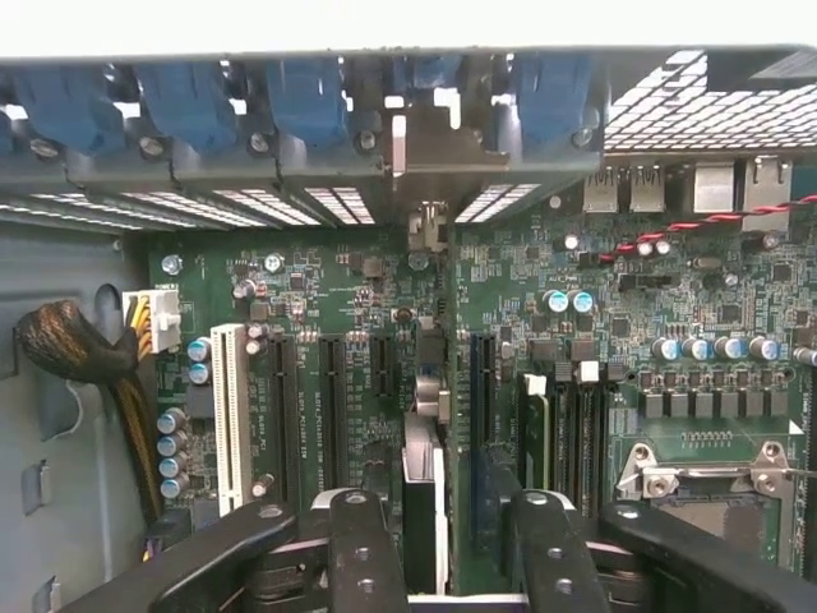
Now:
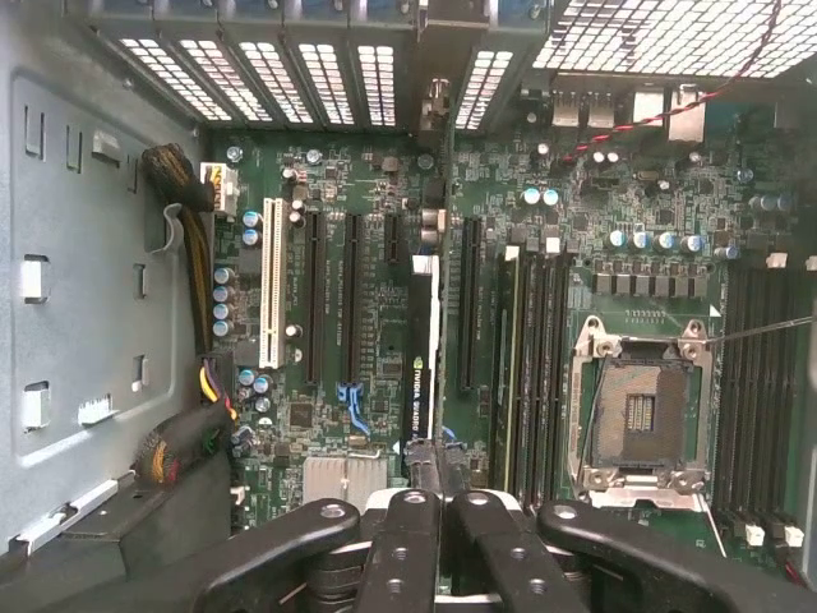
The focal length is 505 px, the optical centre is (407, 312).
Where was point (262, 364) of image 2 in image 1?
hidden
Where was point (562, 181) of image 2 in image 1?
[595, 276]
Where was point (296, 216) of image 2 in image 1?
[255, 346]
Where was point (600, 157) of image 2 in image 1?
[647, 249]
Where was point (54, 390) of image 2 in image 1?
out of view
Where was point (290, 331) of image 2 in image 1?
[257, 490]
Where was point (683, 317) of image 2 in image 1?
[756, 437]
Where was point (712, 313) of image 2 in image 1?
[793, 430]
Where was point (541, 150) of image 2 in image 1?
[569, 244]
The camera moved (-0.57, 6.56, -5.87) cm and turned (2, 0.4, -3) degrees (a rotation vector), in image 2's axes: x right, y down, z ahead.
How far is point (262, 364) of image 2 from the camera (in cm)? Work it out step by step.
Match in image 1: hidden, so can't triangulate
Estimated depth: about 25.4 cm
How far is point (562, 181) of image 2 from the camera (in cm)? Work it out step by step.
Match in image 1: (595, 276)
Lens distortion: small
Corrected for the turn = (595, 276) rotated by (-2, -0.4, 3) degrees = (592, 303)
Shift in y = 303 - 181 = 122 px
Pixels from centre = 303 - 312 = -9 px
Depth = (focal length * move down - pixels from centre * move ahead) / shift = (505 * 6.56 - (-9) * (-5.87)) / 122 = (3312.8 - 52.83) / 122 = 3259.97 / 122 = 26.7 cm
